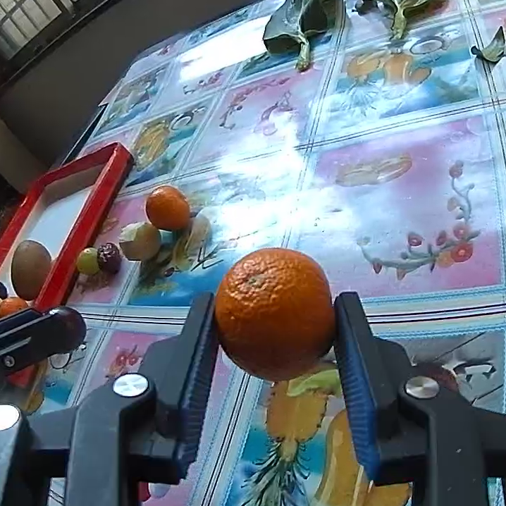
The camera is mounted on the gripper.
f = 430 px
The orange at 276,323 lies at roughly 99 millimetres from the camera.
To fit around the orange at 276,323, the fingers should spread 29 millimetres.
